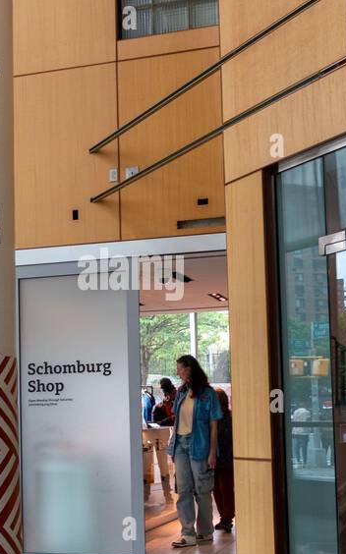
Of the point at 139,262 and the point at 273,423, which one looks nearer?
the point at 273,423

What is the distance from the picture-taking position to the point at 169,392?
40.3 feet

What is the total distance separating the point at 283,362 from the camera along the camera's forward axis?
6.29 m

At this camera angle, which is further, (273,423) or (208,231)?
(208,231)

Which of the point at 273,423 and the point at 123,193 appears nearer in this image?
the point at 273,423

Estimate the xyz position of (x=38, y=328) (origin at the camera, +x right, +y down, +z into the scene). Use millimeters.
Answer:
(-1251, 482, 9389)

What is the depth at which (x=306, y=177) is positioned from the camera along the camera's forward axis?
6.10m

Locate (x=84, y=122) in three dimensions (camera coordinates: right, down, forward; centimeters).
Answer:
(-83, -144, 951)

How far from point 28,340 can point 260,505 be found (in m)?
3.71

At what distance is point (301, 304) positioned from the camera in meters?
6.12

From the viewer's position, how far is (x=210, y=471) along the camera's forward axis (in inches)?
369

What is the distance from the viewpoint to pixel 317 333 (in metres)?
5.94

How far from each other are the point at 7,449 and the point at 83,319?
3525 mm

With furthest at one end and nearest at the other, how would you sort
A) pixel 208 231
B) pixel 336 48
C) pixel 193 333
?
1. pixel 193 333
2. pixel 208 231
3. pixel 336 48

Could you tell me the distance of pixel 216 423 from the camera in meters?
9.38

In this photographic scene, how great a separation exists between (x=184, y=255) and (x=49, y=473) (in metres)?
2.34

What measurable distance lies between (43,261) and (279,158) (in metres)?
3.75

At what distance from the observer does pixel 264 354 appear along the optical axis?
6300mm

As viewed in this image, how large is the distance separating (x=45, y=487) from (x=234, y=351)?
327 centimetres

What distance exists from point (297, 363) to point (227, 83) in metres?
1.99

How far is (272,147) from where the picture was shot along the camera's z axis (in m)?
6.30

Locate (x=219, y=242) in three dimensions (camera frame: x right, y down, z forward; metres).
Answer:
(0.40, -0.30, 8.86)

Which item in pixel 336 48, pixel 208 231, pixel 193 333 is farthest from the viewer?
pixel 193 333
